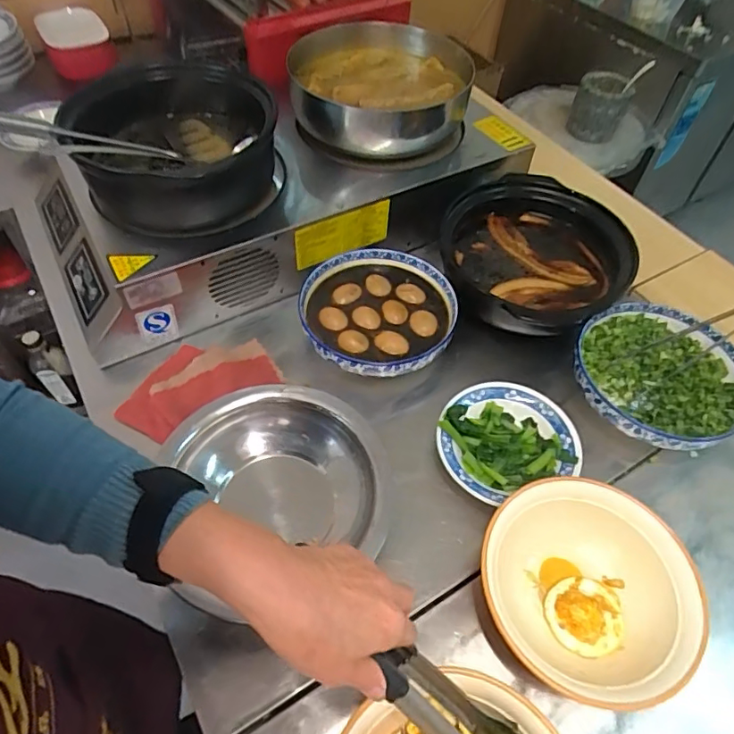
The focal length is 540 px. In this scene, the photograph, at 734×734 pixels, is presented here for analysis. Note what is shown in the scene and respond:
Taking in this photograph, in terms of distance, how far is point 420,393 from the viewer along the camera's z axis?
0.767 m

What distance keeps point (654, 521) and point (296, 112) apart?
2.511 ft

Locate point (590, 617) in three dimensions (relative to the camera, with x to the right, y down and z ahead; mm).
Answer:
(230, 257, 550)

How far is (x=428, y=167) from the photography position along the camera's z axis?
82.2cm

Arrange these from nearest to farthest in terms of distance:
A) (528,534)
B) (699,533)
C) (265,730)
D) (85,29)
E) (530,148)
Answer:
(265,730), (528,534), (699,533), (530,148), (85,29)

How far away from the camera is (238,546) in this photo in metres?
0.330

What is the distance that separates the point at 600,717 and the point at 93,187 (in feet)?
2.773

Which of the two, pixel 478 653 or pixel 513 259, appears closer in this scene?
pixel 478 653

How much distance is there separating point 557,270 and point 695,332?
0.669ft

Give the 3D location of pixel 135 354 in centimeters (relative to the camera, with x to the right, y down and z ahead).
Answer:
(-31.9, -1.8, 73.7)

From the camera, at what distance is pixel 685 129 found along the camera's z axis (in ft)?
5.073

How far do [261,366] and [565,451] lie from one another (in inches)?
16.19

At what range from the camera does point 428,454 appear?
672mm

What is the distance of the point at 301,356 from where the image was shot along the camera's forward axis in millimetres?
814

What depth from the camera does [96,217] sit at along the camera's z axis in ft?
2.454

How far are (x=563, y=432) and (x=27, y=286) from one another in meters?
1.182

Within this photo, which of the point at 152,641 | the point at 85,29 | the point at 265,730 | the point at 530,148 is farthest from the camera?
the point at 85,29

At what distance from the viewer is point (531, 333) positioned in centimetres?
76.6

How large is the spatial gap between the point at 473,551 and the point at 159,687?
1.495 feet

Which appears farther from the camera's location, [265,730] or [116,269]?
[116,269]

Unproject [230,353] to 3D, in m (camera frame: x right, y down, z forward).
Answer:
(-0.193, -0.020, 0.758)

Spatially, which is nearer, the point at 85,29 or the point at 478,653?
the point at 478,653

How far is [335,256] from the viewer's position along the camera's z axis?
0.783m
